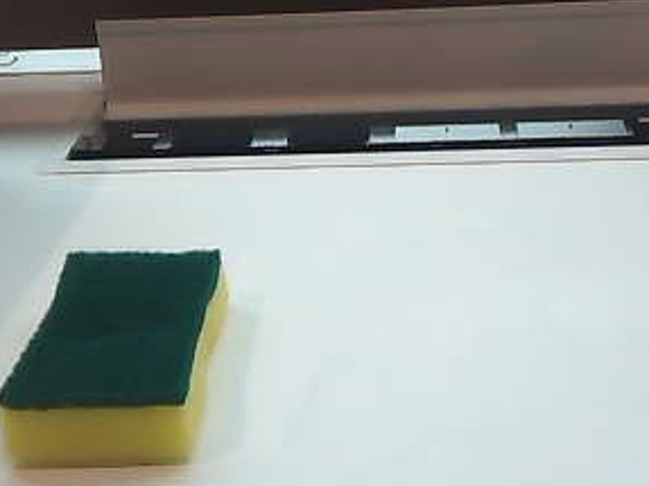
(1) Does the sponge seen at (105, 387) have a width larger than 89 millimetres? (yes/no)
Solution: no
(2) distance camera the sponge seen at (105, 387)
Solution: Close to 0.376 metres.
